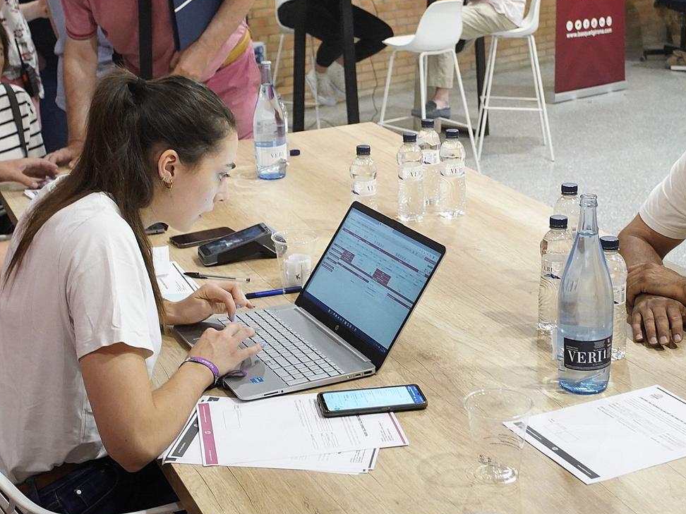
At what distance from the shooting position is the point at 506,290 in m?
2.10

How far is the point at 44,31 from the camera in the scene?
5065mm

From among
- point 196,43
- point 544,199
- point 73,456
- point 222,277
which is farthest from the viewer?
point 544,199

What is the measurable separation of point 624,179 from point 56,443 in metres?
4.40

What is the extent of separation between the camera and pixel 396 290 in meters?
1.77

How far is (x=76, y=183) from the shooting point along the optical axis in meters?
1.66

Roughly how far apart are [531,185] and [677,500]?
4.23m

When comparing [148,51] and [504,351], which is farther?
[148,51]

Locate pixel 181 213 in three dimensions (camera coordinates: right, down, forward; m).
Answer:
(-0.26, -0.07, 1.73)

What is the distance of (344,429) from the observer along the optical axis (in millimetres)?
1582

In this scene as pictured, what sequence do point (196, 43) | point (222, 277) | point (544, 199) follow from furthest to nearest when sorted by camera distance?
point (544, 199), point (196, 43), point (222, 277)

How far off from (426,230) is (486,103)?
3.99 meters

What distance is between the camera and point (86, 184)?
1.67 metres

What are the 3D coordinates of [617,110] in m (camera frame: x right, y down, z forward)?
(1.97, -1.05, 7.39)

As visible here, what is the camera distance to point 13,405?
168 cm

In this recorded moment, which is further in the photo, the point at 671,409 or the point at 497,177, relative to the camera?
the point at 497,177

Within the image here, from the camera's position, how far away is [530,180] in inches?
221

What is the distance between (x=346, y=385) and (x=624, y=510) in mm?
523

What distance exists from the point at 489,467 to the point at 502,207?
1256 millimetres

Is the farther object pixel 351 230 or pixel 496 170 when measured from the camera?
pixel 496 170

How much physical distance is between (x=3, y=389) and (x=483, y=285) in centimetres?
94

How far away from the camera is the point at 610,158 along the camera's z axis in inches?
237

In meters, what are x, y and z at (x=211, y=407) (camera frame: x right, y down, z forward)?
(-0.21, 0.23, 1.67)
